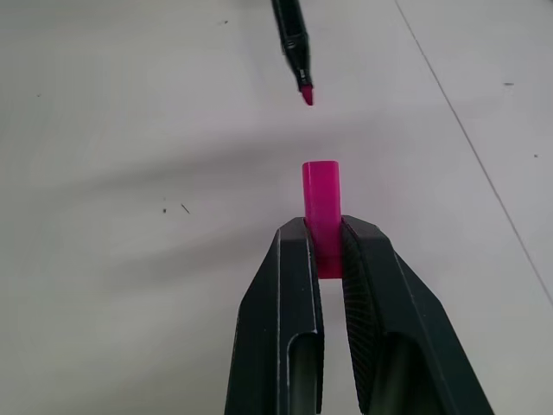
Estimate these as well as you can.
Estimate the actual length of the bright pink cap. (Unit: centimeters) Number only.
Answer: 3.2
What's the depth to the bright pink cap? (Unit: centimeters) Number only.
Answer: 9.4
